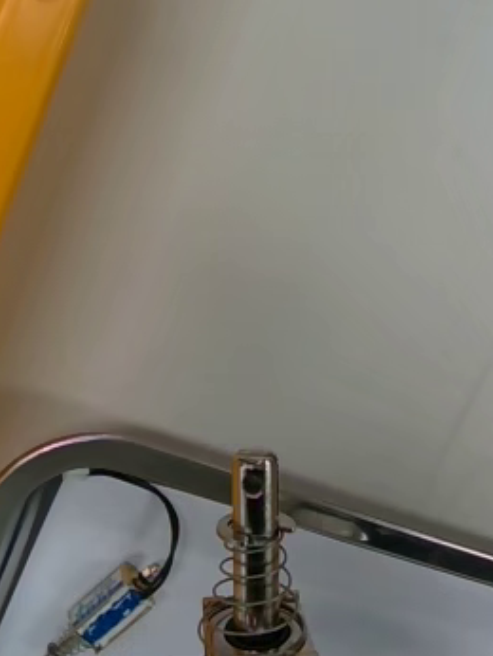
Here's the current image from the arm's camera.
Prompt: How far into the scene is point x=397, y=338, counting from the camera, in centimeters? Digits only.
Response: 29.0

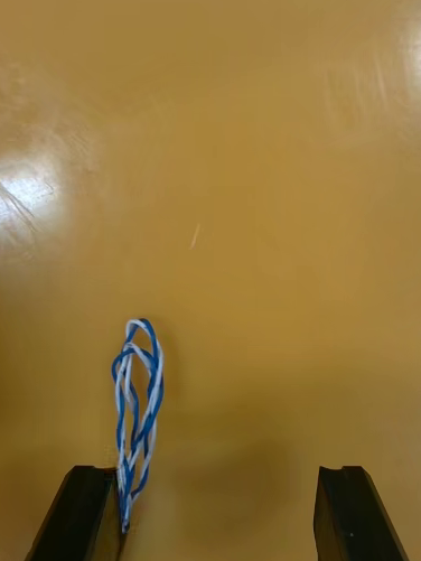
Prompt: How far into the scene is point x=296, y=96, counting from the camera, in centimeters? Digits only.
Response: 10.2

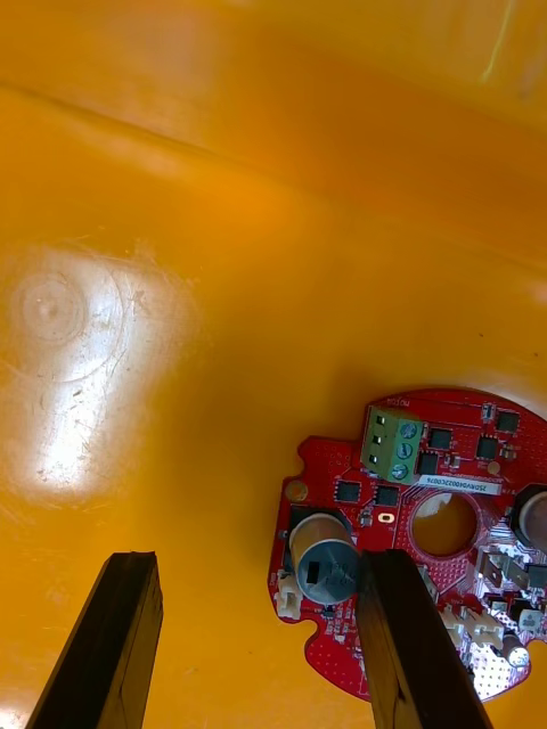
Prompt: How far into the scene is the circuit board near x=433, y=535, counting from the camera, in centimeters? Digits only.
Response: 12.2

